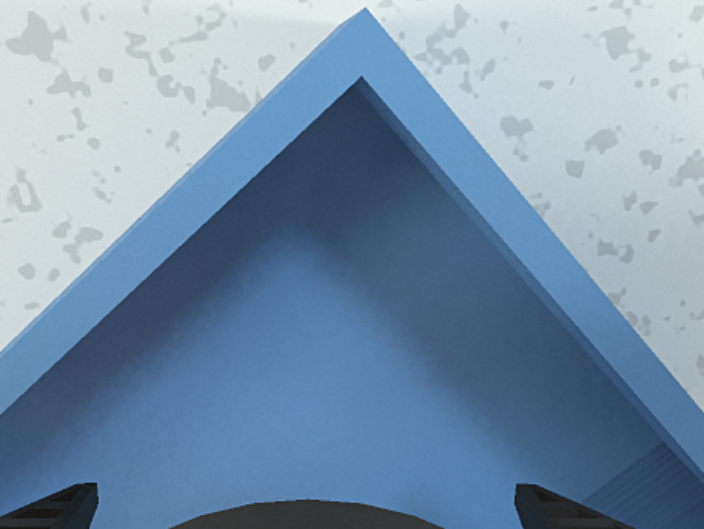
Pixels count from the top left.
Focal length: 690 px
camera range to the spot at (660,247) ... 8 inches
estimated 3D distance, the spot at (171,301) to the bin at (331,358) ... 2 inches
depth reading for the bin at (331,358) ... 8 inches
range to the spot at (536,415) ... 9 inches
less depth (the spot at (145,414) vs the spot at (11,70)) ... The spot at (11,70)
measured depth of the spot at (313,199) ... 8 inches
distance camera to the spot at (171,301) ... 8 inches
